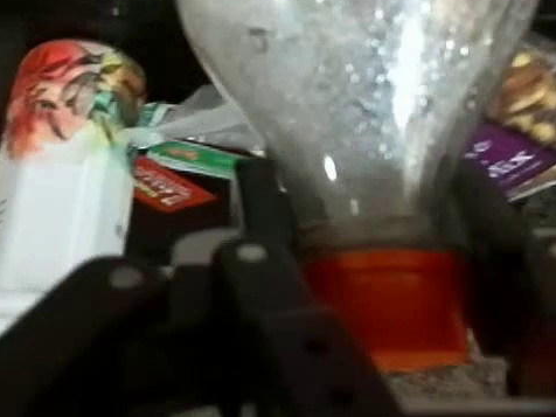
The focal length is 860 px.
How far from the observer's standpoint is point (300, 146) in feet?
0.509

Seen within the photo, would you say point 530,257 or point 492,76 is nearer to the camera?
point 530,257

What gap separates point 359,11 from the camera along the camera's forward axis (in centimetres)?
14.7

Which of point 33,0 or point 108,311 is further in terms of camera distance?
point 33,0

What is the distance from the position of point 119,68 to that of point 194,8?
249 millimetres

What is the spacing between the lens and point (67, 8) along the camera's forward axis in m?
0.388

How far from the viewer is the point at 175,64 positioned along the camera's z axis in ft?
1.387

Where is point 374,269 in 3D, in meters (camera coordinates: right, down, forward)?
(0.016, 0.010, 0.145)

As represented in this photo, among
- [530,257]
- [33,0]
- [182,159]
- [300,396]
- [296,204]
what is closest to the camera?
[300,396]

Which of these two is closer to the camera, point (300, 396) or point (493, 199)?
point (300, 396)

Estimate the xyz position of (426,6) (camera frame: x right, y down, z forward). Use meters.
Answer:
(0.026, -0.035, 0.148)

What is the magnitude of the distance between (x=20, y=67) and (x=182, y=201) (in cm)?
17.0

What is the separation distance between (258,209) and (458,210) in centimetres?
4.3

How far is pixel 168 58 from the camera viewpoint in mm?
419

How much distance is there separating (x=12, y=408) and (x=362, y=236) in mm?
72

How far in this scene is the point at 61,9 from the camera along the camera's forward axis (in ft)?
1.275

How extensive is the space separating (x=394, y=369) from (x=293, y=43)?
2.28 inches

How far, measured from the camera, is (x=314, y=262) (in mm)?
148

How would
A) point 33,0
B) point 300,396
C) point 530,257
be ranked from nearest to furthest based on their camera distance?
point 300,396, point 530,257, point 33,0

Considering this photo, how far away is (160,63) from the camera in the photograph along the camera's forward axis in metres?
0.423

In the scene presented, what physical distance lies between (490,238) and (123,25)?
0.286 m

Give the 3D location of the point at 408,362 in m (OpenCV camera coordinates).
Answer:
(0.021, 0.025, 0.145)

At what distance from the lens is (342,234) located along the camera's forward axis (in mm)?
150
